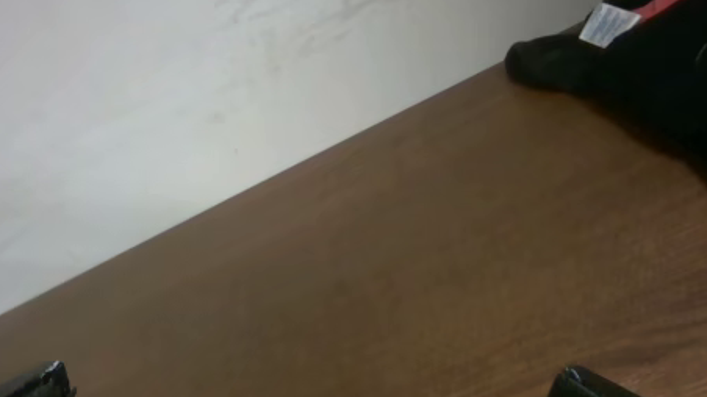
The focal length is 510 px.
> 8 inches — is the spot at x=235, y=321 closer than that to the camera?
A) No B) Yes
A
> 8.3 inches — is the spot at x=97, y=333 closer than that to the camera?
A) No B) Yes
A
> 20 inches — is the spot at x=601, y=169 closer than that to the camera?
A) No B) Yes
B
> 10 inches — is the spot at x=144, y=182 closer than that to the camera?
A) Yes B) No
B
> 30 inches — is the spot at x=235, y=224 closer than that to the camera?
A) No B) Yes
B
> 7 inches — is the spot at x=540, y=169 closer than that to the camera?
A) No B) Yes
A
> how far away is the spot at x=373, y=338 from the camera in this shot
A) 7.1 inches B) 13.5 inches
B
